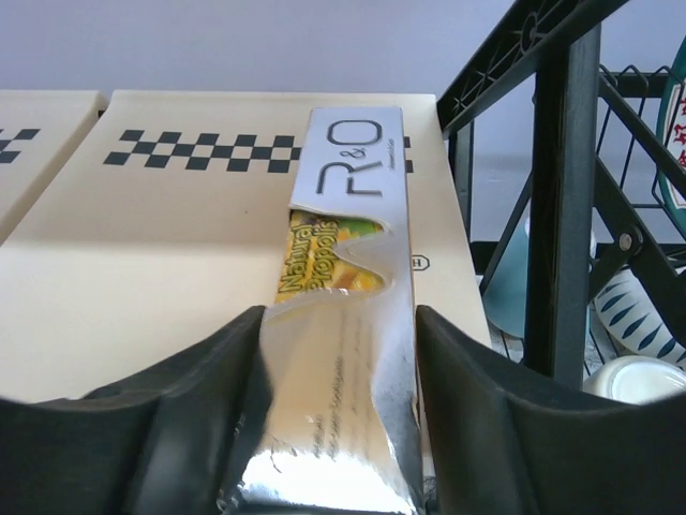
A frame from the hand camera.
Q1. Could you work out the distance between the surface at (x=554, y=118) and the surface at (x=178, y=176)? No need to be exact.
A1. distance from the surface at (x=554, y=118) to the surface at (x=178, y=176) is roughly 19 cm

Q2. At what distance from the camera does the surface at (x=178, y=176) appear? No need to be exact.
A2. The surface at (x=178, y=176) lies at roughly 24 cm from the camera.

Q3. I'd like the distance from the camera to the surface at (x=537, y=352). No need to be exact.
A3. In this image, the depth of the surface at (x=537, y=352) is roughly 16 cm.

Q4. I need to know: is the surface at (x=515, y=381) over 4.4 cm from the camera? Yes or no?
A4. yes

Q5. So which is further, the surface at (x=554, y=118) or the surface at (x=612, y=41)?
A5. Of the surface at (x=554, y=118) and the surface at (x=612, y=41), the more remote from the camera is the surface at (x=612, y=41).

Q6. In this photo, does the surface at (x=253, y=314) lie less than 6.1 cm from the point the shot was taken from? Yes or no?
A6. no

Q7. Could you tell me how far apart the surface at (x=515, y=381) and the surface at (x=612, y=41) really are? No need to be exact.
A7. The distance from the surface at (x=515, y=381) to the surface at (x=612, y=41) is 35 cm.

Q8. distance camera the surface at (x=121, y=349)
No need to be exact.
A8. In this image, the depth of the surface at (x=121, y=349) is roughly 17 cm.

